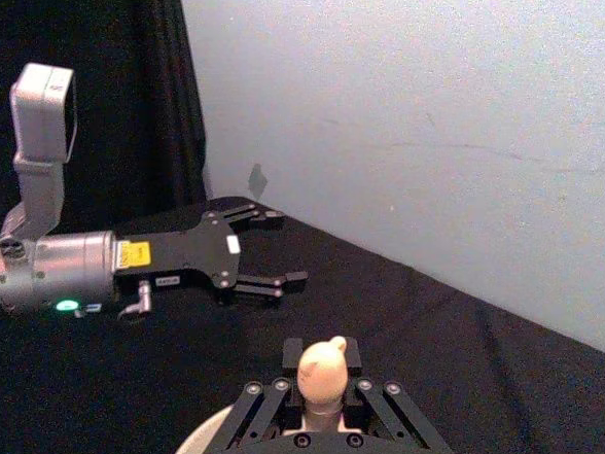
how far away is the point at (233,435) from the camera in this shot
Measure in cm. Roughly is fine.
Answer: 11 cm.
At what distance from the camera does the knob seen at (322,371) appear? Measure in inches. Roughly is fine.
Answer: 5 in.
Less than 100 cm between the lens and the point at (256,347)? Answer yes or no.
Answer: Yes.
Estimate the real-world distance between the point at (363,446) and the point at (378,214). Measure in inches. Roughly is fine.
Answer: 20 in.
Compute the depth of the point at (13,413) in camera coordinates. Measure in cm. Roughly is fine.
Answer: 35 cm.
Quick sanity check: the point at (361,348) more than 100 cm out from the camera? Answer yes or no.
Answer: No.
